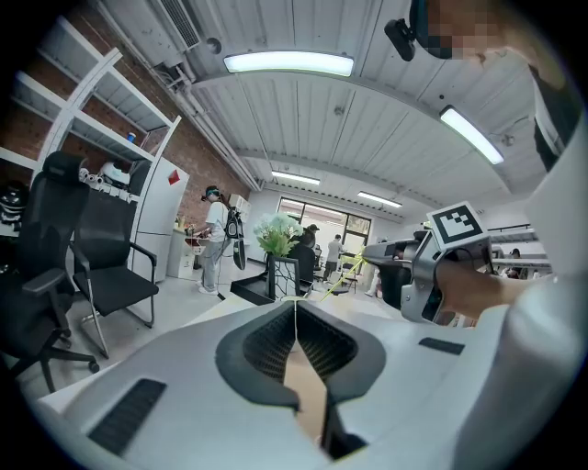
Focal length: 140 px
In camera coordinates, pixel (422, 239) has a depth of 13.9 cm.
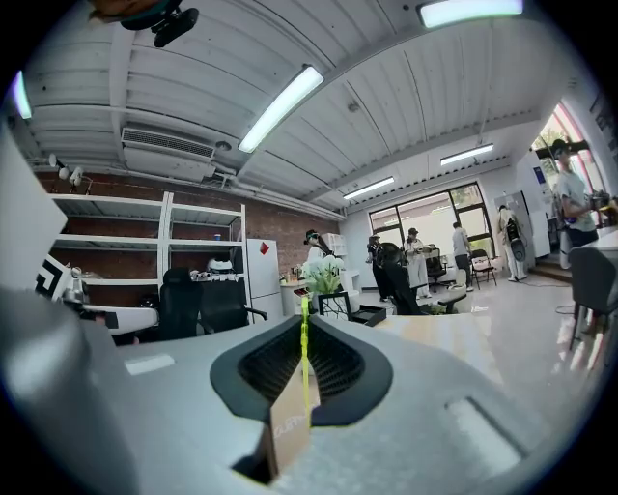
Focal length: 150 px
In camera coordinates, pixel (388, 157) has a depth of 235.7 cm.
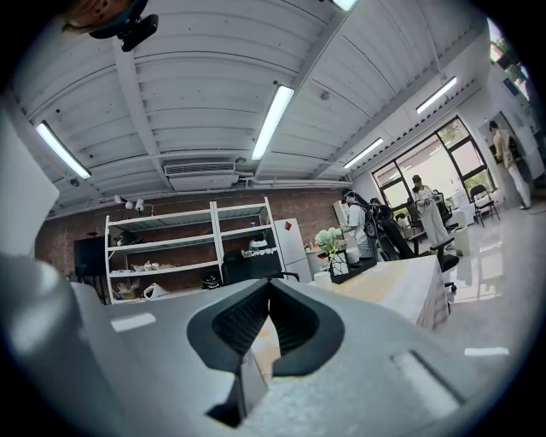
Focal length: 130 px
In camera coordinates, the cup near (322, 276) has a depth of 51.8 cm.
